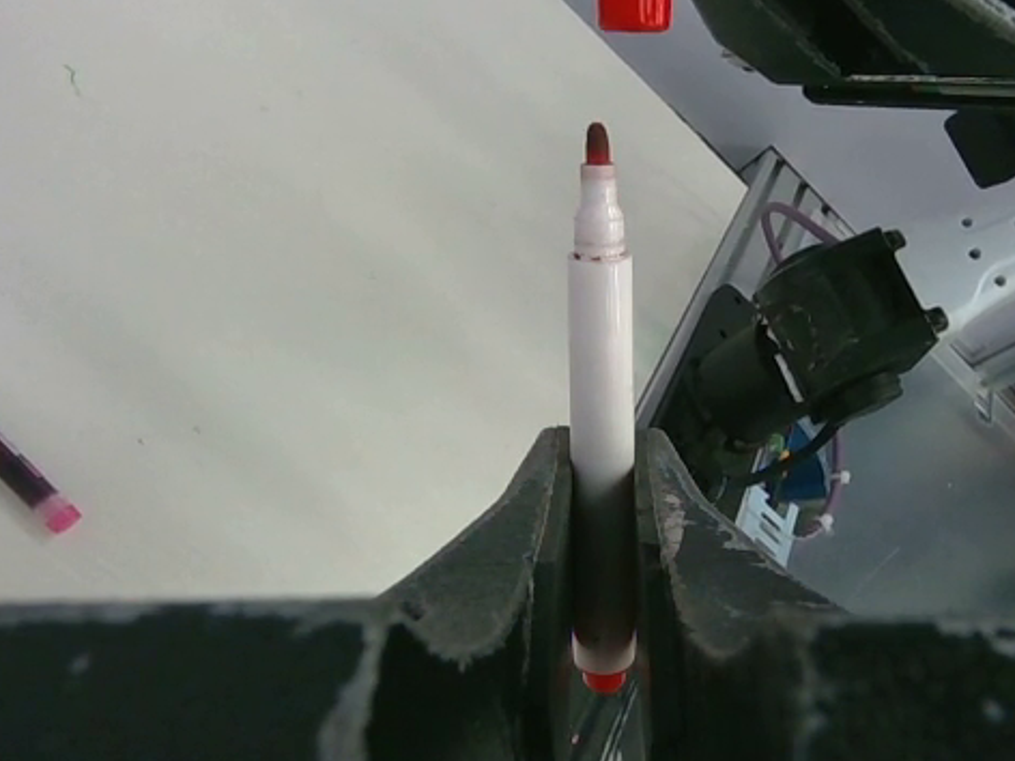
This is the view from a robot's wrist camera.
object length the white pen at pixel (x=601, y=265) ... 3.2 inches
